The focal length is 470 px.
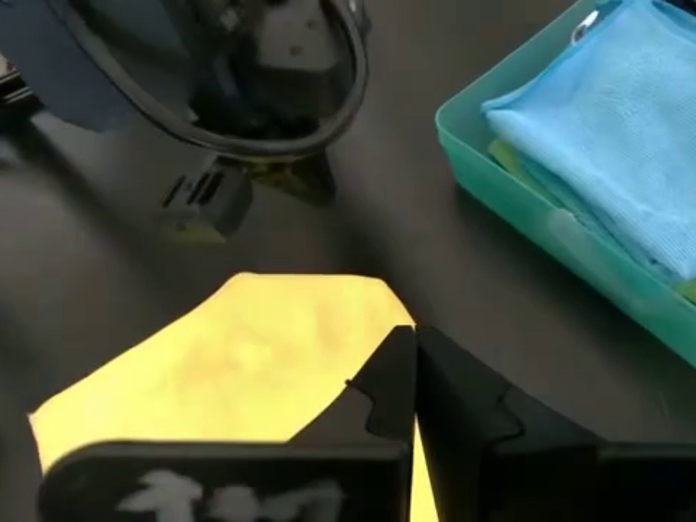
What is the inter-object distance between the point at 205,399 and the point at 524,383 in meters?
0.227

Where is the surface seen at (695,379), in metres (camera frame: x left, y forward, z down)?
(-0.211, 0.273, 0.072)

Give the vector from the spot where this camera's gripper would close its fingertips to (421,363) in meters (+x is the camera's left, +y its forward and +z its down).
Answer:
(0.001, -0.025, 0.000)

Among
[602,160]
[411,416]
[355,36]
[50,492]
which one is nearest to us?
[50,492]

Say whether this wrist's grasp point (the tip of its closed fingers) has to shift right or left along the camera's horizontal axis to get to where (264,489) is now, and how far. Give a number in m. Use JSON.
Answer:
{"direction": "left", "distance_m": 0.021}

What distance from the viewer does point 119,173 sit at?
19.71 inches

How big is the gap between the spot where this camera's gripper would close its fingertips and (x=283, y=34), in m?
0.180

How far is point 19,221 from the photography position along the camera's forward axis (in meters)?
0.507

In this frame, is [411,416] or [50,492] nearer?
[50,492]

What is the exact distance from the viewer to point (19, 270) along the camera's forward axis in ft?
1.543

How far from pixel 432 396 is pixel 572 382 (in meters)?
0.251

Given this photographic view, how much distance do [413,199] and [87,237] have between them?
32.3 centimetres

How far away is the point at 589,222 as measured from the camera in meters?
0.306

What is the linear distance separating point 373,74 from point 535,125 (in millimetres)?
203

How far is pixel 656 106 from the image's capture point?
12.20 inches

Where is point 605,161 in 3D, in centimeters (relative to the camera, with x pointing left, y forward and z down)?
(-17.4, 30.8, -6.7)

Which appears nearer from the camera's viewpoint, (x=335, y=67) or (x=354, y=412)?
(x=354, y=412)

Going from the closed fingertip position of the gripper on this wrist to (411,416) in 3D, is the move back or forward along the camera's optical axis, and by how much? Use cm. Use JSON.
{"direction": "back", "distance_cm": 4.6}

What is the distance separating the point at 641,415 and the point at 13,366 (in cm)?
49.0

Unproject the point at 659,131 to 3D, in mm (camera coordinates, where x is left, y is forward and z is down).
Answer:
(-209, 304, -87)

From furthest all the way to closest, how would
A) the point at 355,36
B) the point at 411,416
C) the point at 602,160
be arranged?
the point at 602,160
the point at 355,36
the point at 411,416

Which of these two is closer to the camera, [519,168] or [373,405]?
[373,405]

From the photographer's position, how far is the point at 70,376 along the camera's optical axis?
1.294 ft

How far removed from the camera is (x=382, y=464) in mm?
34

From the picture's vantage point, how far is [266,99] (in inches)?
9.39

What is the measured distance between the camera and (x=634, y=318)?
0.297 m

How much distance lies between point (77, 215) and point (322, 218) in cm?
26.9
